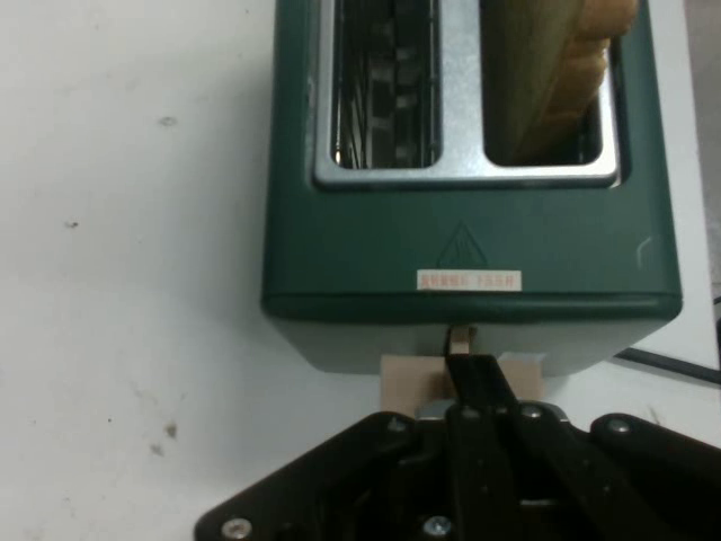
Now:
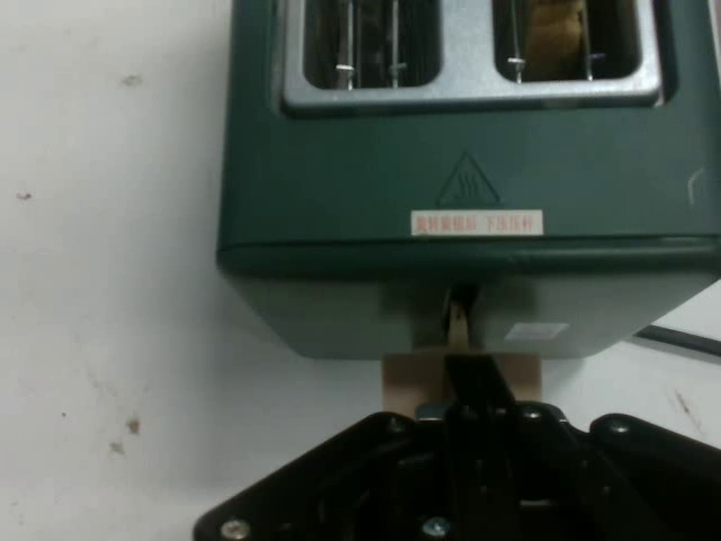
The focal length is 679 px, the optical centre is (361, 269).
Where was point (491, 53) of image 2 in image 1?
[481, 143]
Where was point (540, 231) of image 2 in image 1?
[519, 288]
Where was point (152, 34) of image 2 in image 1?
[186, 78]
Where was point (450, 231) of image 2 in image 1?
[447, 286]
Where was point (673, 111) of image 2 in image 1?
[627, 190]
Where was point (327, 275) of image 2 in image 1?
[349, 319]
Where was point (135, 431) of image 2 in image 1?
[172, 434]
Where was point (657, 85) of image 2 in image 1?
[615, 169]
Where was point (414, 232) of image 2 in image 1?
[419, 287]
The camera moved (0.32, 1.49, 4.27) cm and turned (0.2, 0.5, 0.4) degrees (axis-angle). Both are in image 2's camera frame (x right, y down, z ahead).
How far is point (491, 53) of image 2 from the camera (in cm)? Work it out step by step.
Same point in image 1: (481, 143)
Lens distortion: small
With the camera's turn undone = (481, 143) rotated by (-0.2, -0.5, -0.4) degrees = (474, 145)
Disparity in y = 145 - 53 = 92 px
Pixels from centre = 145 - 269 = -124 px
Depth = (focal length · move down - pixels from centre · move ahead) / disparity = (679 · 1.49 - (-124) · 4.27) / 92 = (1011.71 - (-529.48)) / 92 = 1541.19 / 92 = 16.8 cm
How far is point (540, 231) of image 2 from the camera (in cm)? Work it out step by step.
Same point in image 1: (519, 288)
Lens distortion: small
With the camera's turn undone = (519, 288) rotated by (-0.2, -0.5, -0.4) degrees = (513, 289)
Disparity in y = 289 - 231 = 58 px
Pixels from centre = 289 - 269 = 20 px
Depth = (focal length · move down - pixels from centre · move ahead) / disparity = (679 · 1.49 - 20 · 4.27) / 58 = (1011.71 - 85.4) / 58 = 926.31 / 58 = 16.0 cm
